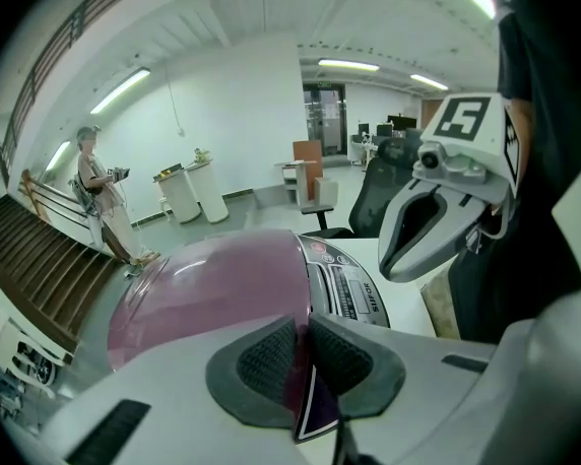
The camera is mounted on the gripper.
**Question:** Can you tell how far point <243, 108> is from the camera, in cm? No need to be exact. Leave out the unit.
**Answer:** 188

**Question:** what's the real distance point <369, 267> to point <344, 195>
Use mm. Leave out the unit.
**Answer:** 2566

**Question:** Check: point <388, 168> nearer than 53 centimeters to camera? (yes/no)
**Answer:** No

